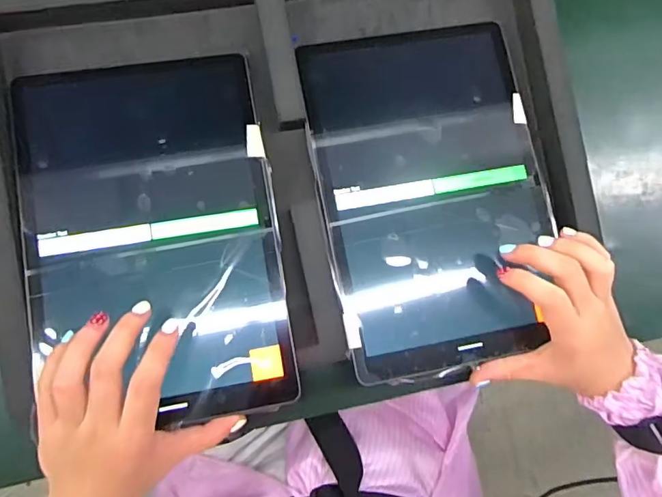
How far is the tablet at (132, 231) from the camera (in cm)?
34.8
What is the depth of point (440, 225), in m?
0.368
